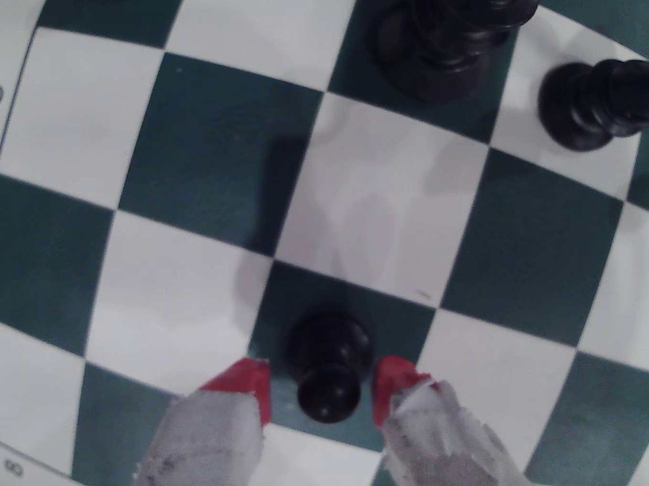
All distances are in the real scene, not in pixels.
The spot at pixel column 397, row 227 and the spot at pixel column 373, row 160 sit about 0.6 inches from each other.
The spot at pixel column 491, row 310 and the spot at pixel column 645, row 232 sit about 1.7 inches from each other.
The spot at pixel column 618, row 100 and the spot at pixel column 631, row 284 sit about 2.1 inches from each other.
